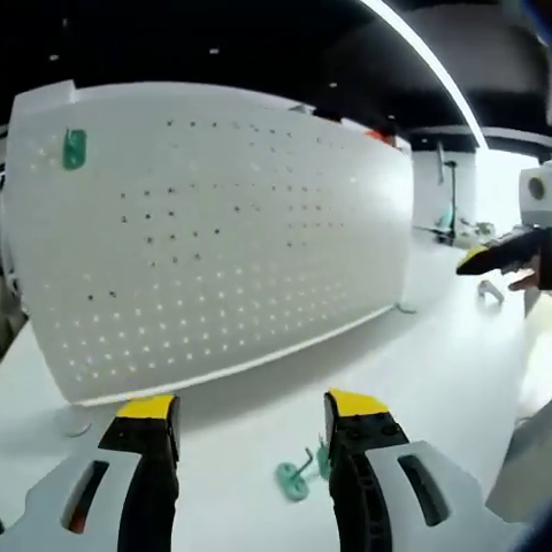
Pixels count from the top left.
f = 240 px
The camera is 24 centimetres above the table.
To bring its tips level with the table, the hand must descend 15 centimetres.
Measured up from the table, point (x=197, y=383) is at 0 centimetres.
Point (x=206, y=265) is 16 centimetres above the table.
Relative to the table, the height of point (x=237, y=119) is 34 centimetres.
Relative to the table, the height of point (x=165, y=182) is 26 centimetres.
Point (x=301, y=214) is 22 centimetres above the table.
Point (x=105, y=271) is 18 centimetres above the table.
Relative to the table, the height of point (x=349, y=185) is 27 centimetres.
